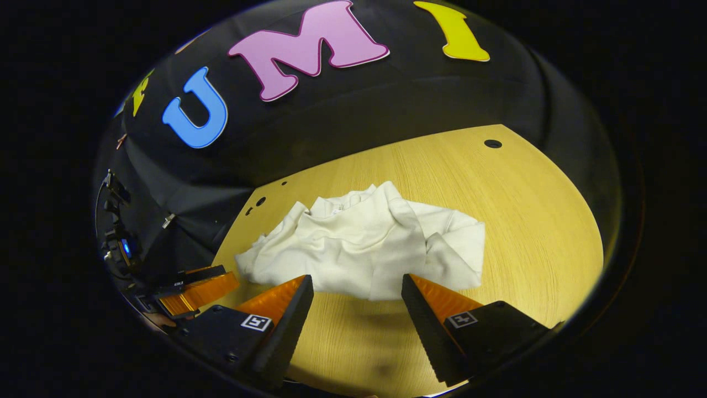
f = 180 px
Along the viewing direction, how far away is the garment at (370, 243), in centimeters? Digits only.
31.8

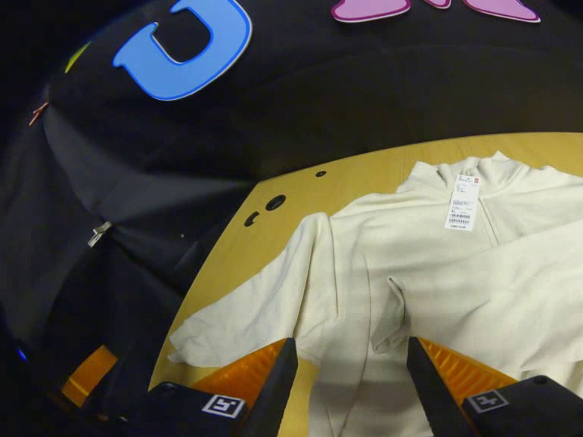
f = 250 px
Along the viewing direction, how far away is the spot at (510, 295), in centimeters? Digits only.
14.4

